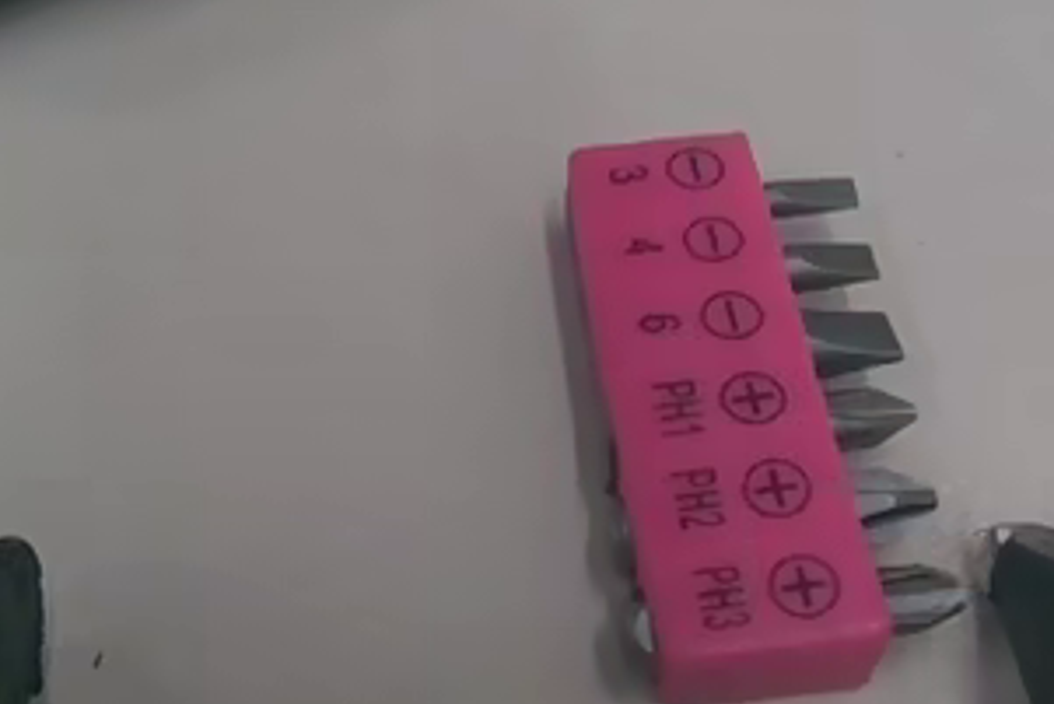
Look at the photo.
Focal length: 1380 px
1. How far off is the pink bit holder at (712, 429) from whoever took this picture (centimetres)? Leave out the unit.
10.0
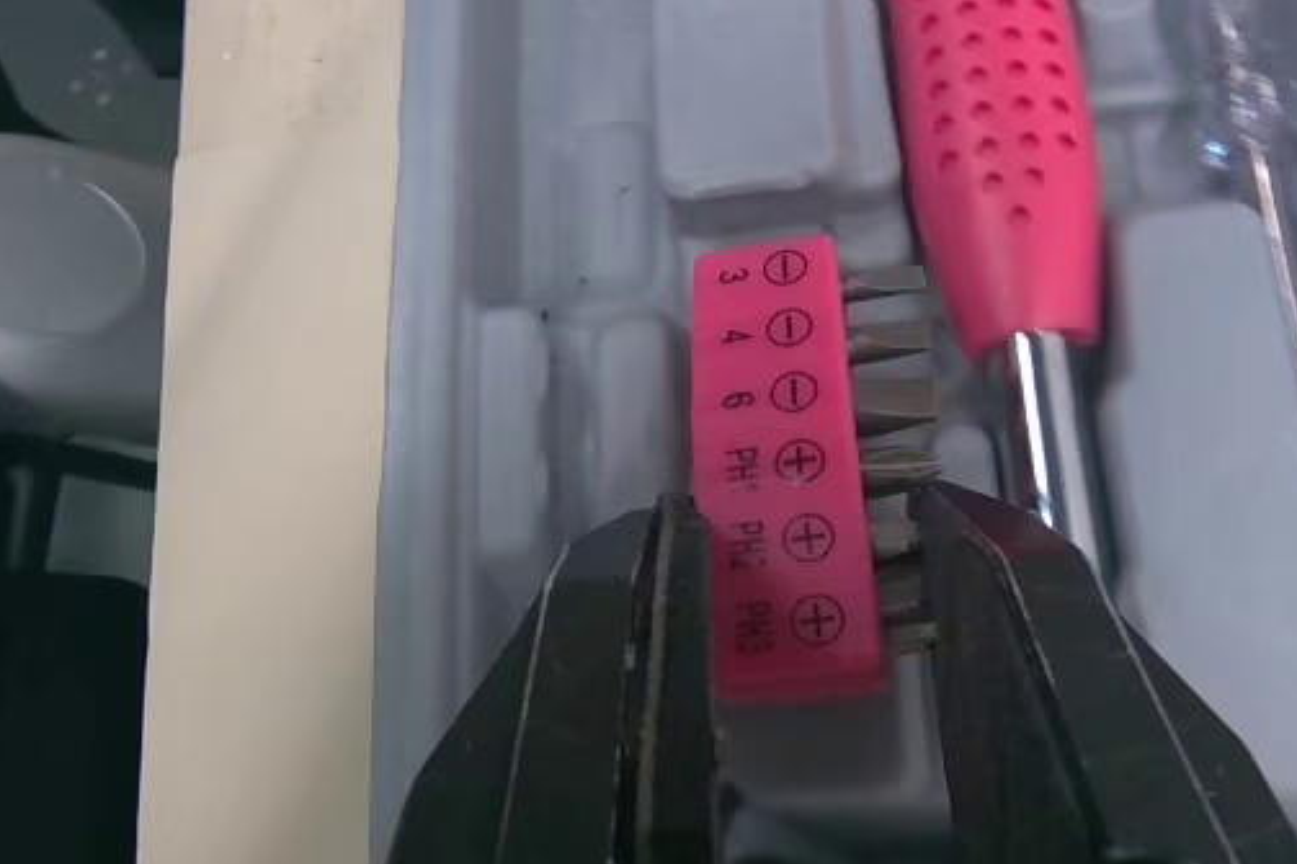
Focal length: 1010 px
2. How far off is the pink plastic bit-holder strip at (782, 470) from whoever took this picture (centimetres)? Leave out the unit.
10.2
